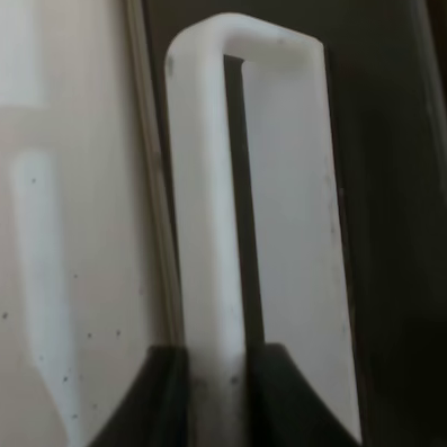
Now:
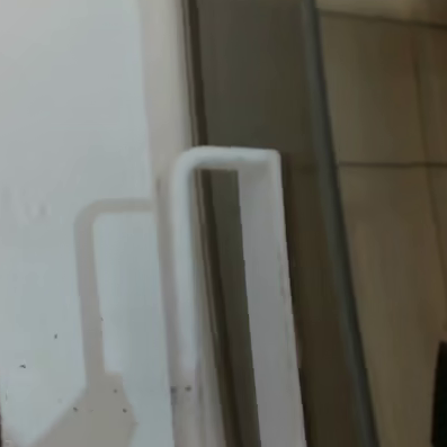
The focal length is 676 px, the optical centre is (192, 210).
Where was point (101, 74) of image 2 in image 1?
out of view
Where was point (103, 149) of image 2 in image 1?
out of view
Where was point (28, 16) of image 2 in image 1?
out of view
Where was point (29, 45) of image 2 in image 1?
out of view
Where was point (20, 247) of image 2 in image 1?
out of view
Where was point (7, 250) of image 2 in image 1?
out of view
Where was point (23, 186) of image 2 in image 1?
out of view
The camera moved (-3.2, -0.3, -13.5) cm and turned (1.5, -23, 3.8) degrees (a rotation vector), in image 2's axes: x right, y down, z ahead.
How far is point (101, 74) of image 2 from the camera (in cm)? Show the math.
Same point in image 1: out of view, so can't triangulate
Depth ≈ 28.3 cm
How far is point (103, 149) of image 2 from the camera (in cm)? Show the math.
Same point in image 1: out of view, so can't triangulate
Depth ≈ 27.7 cm
